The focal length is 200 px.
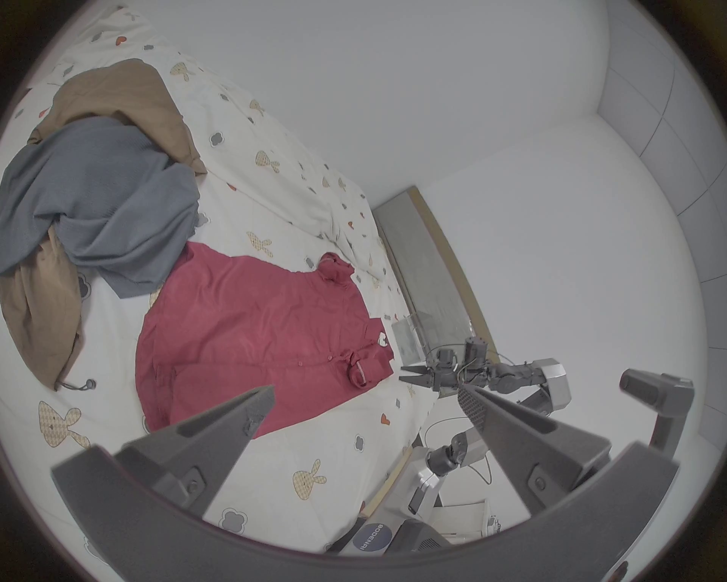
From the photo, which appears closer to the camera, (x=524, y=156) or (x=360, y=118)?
(x=360, y=118)

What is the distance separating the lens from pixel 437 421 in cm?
77.6

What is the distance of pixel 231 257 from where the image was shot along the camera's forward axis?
1.146ft

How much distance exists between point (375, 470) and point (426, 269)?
44.77 inches

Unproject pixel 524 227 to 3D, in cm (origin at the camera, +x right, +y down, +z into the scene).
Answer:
(112.9, -44.7, 109.8)

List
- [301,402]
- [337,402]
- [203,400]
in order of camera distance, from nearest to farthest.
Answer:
[203,400]
[301,402]
[337,402]

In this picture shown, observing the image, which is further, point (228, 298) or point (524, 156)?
point (524, 156)

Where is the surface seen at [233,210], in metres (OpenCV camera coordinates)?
(-0.315, -0.197, 0.402)

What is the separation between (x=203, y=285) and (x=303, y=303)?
238 millimetres

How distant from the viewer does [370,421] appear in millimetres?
498

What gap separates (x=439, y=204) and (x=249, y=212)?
1.38 metres

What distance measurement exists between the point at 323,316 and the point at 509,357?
48.26 inches

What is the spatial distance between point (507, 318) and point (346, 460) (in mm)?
1239

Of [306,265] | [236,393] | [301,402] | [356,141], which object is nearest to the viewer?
[236,393]

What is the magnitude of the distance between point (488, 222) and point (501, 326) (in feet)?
2.38

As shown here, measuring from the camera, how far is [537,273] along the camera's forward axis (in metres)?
1.04

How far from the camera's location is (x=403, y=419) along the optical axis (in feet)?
2.12

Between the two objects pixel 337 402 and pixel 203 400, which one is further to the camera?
pixel 337 402

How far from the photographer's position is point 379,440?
1.616 feet

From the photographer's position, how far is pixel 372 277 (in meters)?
0.98

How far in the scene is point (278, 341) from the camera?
0.38m

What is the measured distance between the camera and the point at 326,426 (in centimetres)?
37.5

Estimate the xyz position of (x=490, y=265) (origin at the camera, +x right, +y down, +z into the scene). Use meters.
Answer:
(0.865, -0.182, 1.189)
